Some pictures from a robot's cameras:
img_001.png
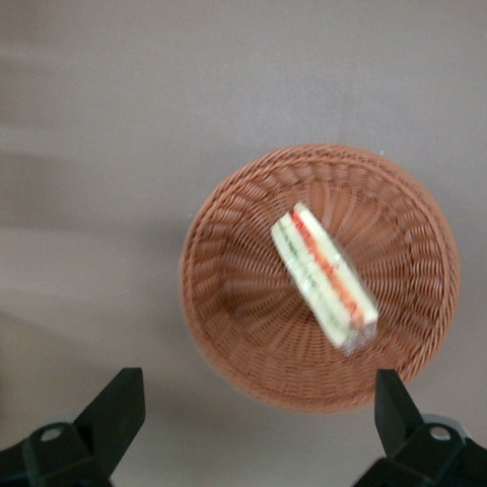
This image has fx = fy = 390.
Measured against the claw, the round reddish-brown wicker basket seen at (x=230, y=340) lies left.
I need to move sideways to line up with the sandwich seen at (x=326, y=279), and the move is 4.5 cm to the right.
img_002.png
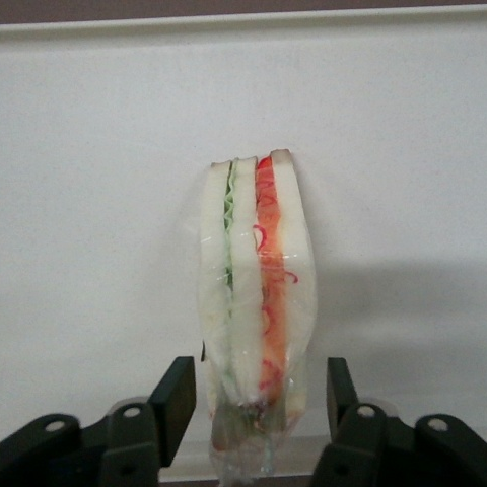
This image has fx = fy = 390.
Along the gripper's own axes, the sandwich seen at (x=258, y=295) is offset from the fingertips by 0.1 cm to the left, 3.4 cm up and 0.2 cm forward.
